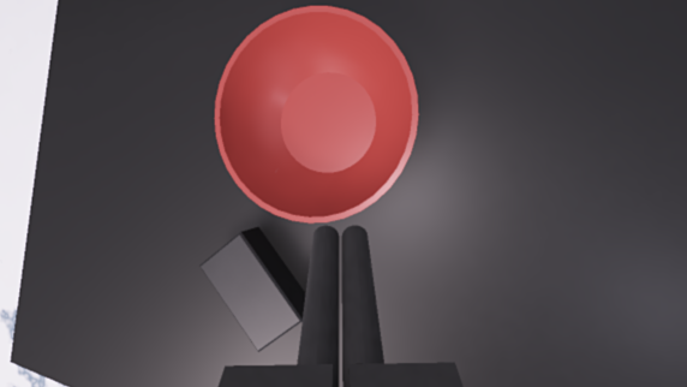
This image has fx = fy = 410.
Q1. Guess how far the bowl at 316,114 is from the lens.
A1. About 24.9 centimeters.

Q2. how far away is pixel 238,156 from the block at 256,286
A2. About 7.7 centimeters.

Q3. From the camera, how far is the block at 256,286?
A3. About 24.2 centimeters.

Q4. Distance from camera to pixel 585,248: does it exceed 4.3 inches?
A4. Yes.

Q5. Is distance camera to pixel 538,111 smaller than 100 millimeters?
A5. No.

